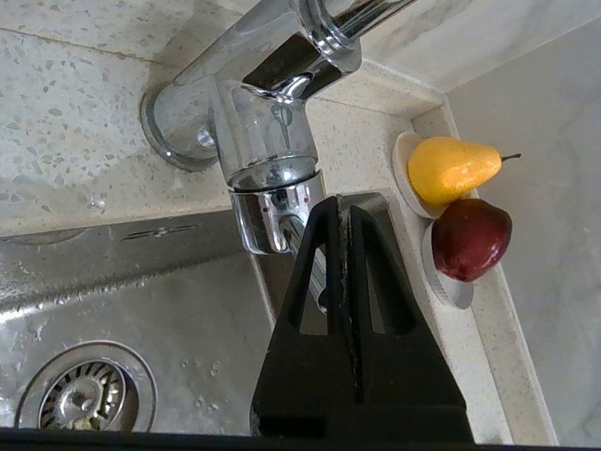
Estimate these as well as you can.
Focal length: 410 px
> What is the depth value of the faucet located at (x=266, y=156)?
18.5 centimeters
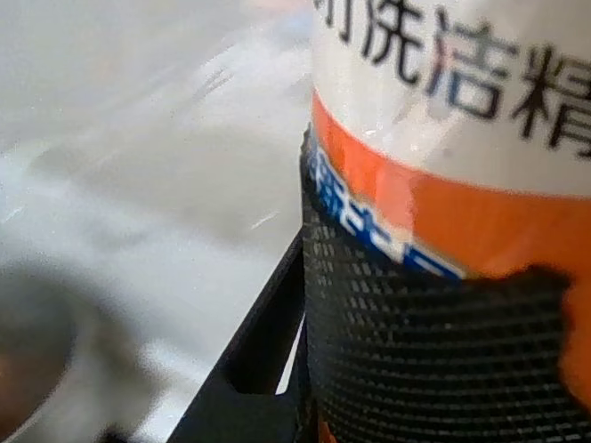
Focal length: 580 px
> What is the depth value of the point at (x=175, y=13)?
41.7 centimeters
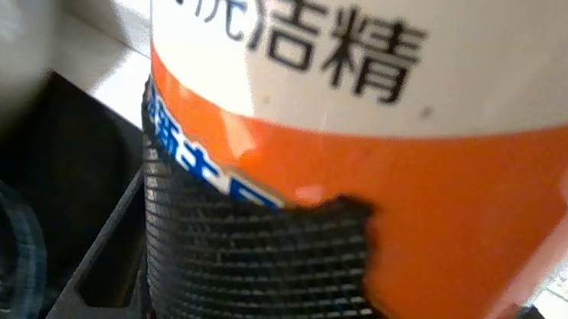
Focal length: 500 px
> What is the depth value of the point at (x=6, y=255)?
27.8 centimeters
